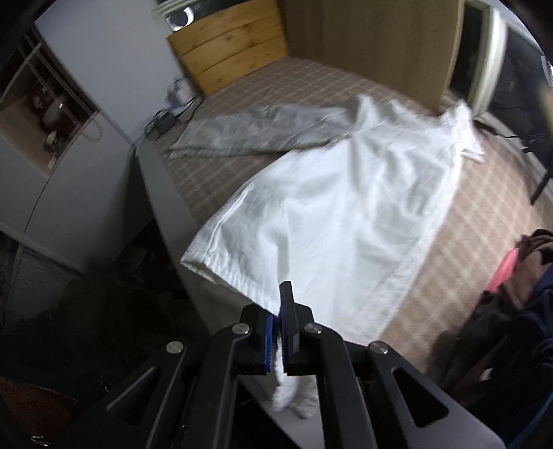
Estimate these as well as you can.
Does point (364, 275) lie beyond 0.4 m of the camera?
No
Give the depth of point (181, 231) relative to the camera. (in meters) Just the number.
0.35
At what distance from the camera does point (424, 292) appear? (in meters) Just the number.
0.20
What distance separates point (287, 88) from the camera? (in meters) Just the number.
0.45
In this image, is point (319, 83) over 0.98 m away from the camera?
No
